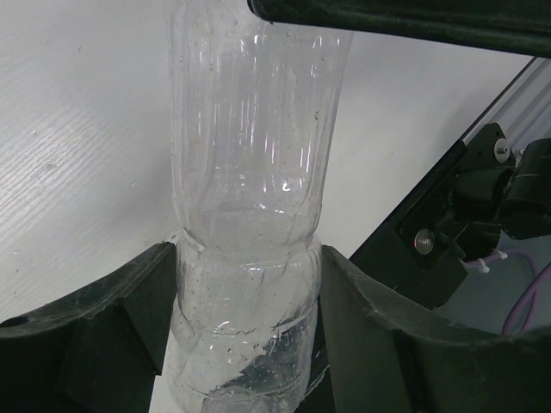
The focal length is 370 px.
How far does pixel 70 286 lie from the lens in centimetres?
28.6

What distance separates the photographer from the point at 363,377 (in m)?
0.081

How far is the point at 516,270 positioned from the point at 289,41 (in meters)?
0.513

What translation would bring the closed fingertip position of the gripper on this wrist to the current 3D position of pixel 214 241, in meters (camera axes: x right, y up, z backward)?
(-0.017, 0.002, -0.025)

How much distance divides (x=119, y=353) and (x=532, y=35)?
114mm

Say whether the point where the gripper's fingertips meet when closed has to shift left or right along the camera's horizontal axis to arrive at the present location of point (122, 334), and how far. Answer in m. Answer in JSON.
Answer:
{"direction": "left", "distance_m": 0.025}

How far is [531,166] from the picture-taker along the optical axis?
34.8 centimetres

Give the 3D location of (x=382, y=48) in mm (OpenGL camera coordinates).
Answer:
(113, 167, -400)

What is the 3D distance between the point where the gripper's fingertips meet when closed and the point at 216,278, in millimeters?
34

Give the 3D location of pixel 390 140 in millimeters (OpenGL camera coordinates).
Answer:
(124, 71, -412)

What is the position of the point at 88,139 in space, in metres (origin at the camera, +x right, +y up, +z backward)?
(-0.147, 0.052, -0.286)

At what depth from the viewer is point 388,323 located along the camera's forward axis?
74 millimetres

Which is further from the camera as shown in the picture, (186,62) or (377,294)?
(186,62)

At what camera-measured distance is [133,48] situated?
0.295 m

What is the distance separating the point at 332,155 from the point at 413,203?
11.9 centimetres

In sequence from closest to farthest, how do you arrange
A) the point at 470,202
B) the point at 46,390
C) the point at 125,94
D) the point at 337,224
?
the point at 46,390
the point at 125,94
the point at 337,224
the point at 470,202

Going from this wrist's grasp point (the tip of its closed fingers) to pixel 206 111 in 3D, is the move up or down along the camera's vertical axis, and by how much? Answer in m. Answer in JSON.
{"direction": "up", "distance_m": 0.059}

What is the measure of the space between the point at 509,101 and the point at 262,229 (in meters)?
0.463

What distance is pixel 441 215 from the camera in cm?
44.4

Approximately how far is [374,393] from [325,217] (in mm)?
313

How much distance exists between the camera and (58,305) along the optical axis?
83 mm

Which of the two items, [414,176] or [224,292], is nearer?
[224,292]

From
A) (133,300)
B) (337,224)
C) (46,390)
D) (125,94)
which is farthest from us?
(337,224)

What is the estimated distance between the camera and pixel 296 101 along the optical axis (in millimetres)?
156

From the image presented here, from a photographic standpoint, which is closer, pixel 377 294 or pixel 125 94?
pixel 377 294

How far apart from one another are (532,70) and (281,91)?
1.652ft

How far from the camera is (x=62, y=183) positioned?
280 millimetres
